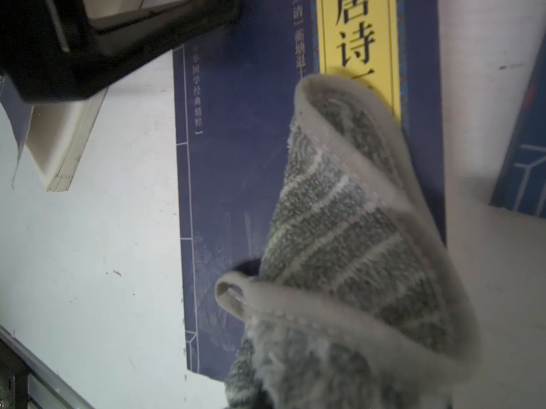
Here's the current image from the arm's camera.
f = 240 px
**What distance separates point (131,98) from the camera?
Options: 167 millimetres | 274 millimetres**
167 millimetres

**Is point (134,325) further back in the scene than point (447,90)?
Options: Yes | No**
Yes

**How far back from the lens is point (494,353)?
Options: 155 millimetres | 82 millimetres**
82 millimetres

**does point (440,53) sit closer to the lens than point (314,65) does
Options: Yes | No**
Yes

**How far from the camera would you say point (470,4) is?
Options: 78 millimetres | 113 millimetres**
78 millimetres

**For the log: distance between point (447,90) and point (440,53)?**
12 millimetres

